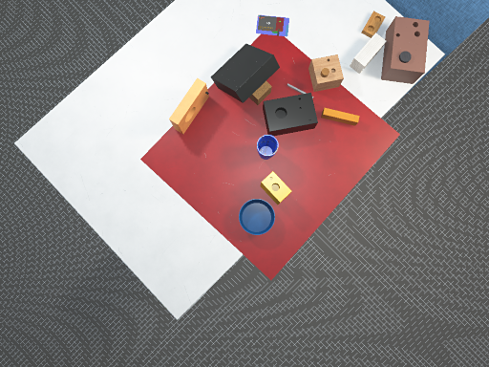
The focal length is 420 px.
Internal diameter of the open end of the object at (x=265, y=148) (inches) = 1.9
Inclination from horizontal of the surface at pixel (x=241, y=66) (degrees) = 38
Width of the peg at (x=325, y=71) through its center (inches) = 0.8
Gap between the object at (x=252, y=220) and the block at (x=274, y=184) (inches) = 0.6
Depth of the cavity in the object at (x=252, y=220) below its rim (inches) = 1.2
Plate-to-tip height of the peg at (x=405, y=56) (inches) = 0.3
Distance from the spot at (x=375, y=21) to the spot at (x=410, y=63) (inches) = 6.5
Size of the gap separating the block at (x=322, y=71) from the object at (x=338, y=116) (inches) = 2.2
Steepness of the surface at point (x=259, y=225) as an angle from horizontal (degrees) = 1
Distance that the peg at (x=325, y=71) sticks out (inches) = 0.6
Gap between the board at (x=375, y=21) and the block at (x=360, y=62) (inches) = 0.4
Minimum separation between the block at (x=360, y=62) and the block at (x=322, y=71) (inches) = 1.6
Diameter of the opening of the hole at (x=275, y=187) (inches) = 0.8
